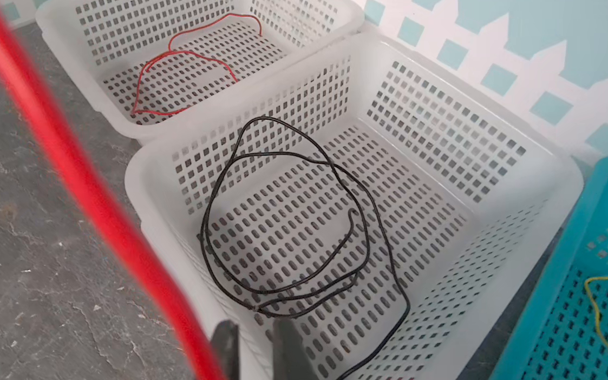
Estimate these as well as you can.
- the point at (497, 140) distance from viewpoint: 415 mm
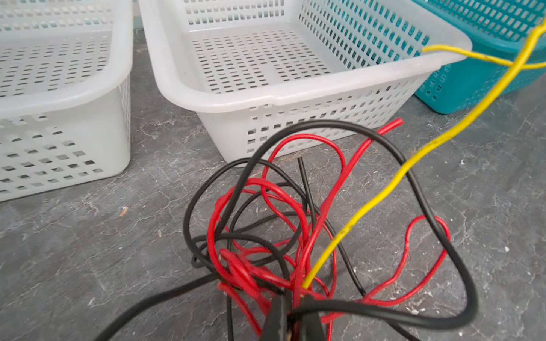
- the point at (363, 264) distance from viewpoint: 198 mm
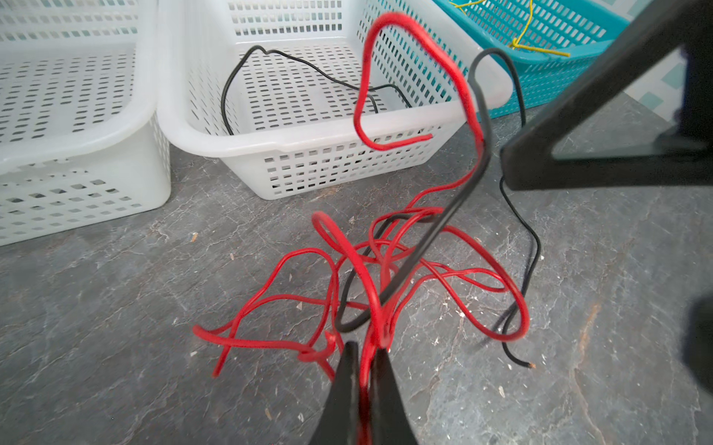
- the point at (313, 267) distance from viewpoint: 217 mm
